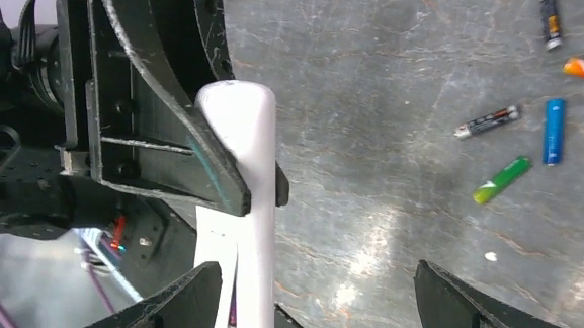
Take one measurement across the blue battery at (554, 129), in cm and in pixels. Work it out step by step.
Physical span ≈ 4.4 cm
Edge pixels: (552, 165), (556, 99)
Span in the image = √((556 - 552)² + (165 - 99)²) = 66 px
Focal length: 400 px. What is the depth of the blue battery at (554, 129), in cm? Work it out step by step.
Distance from the camera = focal length · physical span / span in the image = 400 · 4.4 / 66 = 26.7 cm
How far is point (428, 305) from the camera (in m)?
0.133
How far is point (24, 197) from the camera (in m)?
0.374
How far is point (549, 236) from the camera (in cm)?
27.0
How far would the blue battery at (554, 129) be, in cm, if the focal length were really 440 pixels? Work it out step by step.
Distance from the camera = focal length · physical span / span in the image = 440 · 4.4 / 66 = 29.3 cm
